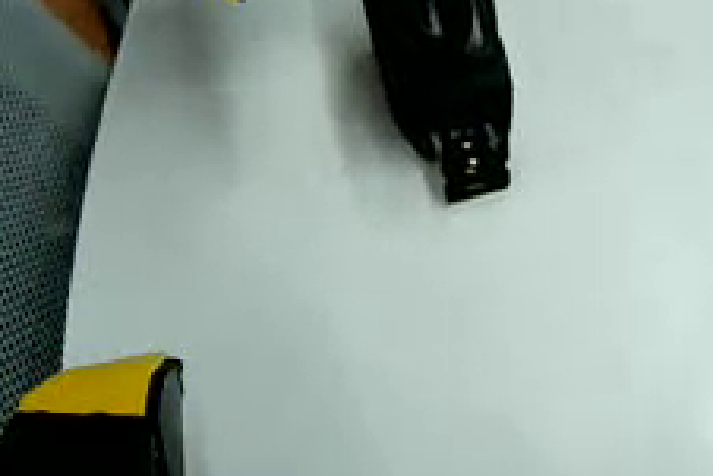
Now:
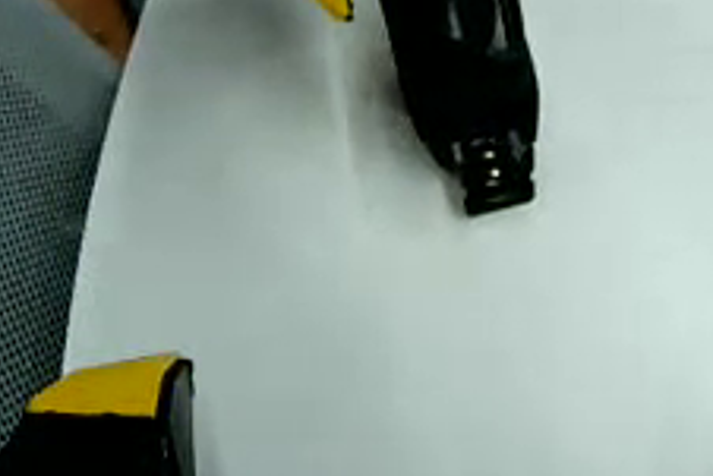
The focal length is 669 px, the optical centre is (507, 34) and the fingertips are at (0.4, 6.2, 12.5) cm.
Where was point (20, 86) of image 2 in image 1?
[12, 88]
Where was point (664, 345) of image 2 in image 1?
[639, 332]
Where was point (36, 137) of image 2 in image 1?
[26, 137]
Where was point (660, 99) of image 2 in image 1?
[630, 95]
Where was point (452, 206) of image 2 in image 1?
[433, 195]
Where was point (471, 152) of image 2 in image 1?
[450, 143]
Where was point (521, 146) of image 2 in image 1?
[496, 138]
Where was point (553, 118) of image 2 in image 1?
[527, 113]
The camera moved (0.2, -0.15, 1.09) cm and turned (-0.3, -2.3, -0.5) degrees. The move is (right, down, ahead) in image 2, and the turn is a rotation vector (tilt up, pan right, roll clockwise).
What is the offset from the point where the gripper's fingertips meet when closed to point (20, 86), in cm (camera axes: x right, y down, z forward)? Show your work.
Match in image 1: (12, 88)
Lens distortion: too large to triangulate
Depth: about 25.1 cm
Right of the camera: about -22.7 cm
Down from the camera: about 2.4 cm
Offset = (right, down, depth) - fingertips = (-22.7, 2.4, 25.1) - (0.4, 6.2, 12.5) = (-23.1, -3.8, 12.6) cm
Would closing now pinch that exact spot? no
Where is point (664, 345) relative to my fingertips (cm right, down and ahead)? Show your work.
Match in image 1: (639, 332)
Lens distortion: too large to triangulate
Depth: about 17.1 cm
Right of the camera: about 4.4 cm
Down from the camera: about 8.8 cm
Offset = (right, down, depth) - fingertips = (4.4, 8.8, 17.1) - (0.4, 6.2, 12.5) = (4.0, 2.6, 4.6) cm
Would closing now pinch that exact spot? no
